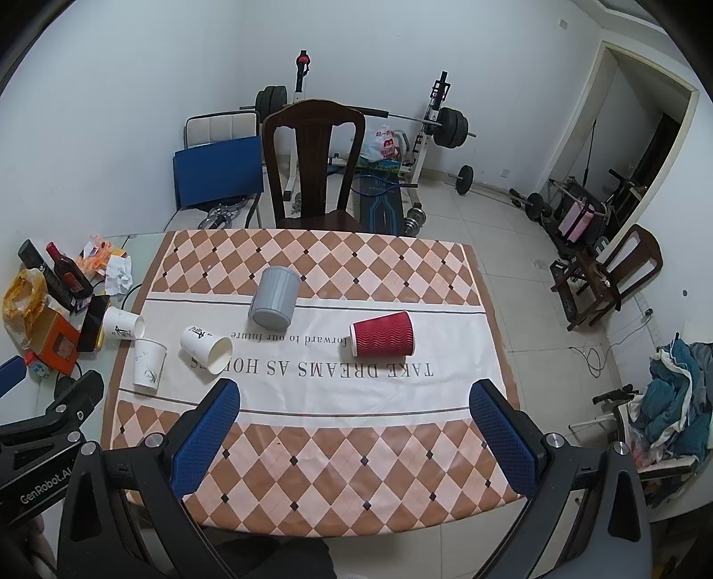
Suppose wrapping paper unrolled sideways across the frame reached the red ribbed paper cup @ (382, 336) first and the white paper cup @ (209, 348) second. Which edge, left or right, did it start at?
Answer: right
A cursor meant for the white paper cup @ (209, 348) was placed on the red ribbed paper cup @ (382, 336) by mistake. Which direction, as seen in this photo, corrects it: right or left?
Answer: left
